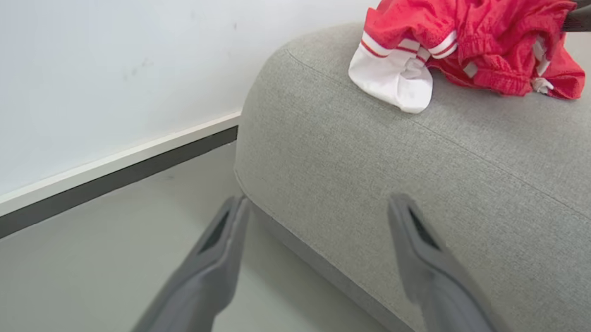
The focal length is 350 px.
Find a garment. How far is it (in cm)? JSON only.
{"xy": [409, 36], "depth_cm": 34.2}
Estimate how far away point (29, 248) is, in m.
0.488
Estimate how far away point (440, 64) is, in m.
0.368
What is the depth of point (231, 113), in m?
0.747
